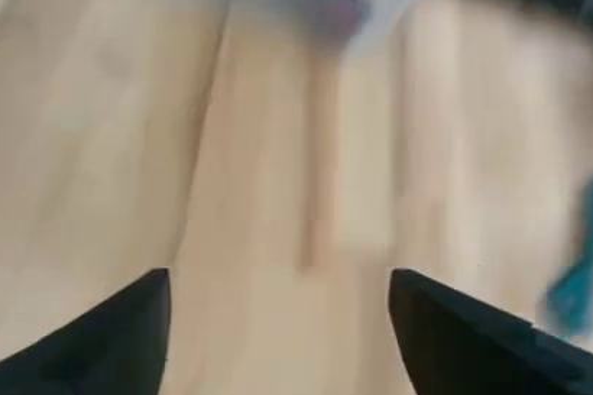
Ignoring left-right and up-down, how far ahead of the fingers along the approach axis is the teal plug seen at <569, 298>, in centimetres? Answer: approx. 18.5 centimetres
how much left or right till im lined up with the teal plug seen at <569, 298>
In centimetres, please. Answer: 21.5 centimetres to the right
